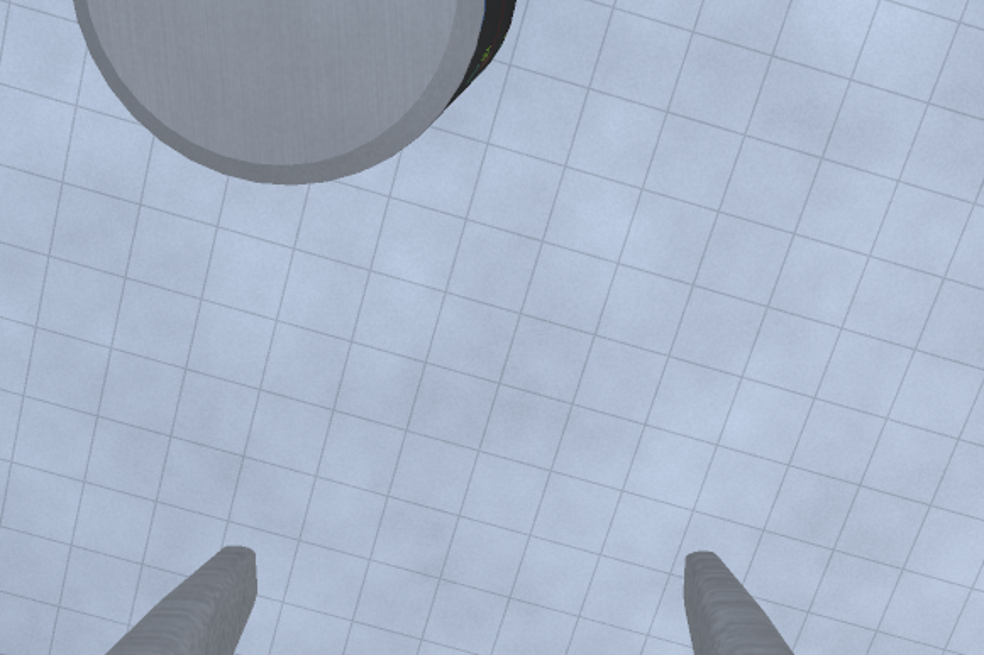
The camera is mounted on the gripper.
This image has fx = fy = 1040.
### Estimate how far the point at x=307, y=283 sits to the left or right of the gripper tips. Give it in meters. A rough figure will do.
Left 0.06 m

### What is the remaining forward travel for the fingers to reach the point at x=307, y=283, in meters? A rough figure will do.
0.15 m

### What do the fingertips have to move, sideways, up/down and forward/back, to reach the point at x=532, y=215, in meters? A rough figure will do.
Right 0.01 m, up 0.02 m, forward 0.15 m

